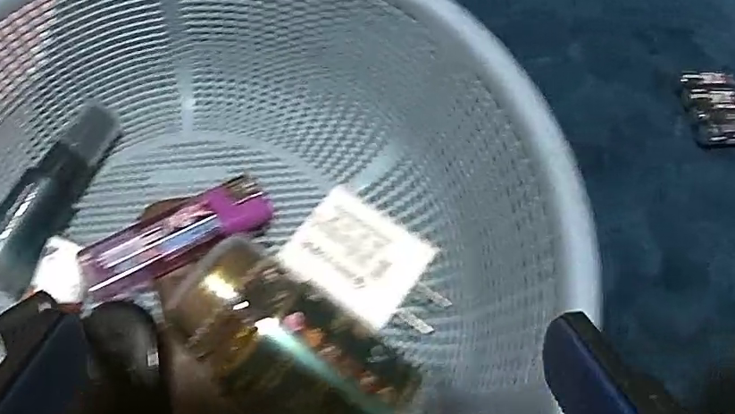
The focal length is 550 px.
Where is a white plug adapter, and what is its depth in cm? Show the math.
Location: (359, 257)
Endpoints: (305, 219), (410, 292)
Span in pixels = sqrt((410 - 305)**2 + (292 - 219)**2) = 128 px
True span ~ 4.5 cm
Depth = focal length * true span / span in pixels = 550 * 4.5 / 128 = 19.3 cm
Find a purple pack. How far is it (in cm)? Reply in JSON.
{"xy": [180, 235], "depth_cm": 19.8}
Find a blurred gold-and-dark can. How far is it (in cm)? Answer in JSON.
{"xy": [296, 360], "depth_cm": 15.3}
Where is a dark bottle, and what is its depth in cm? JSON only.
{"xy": [46, 190], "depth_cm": 20.5}
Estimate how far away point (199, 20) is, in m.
0.227
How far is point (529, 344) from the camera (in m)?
0.148
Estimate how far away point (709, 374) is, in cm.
19.1
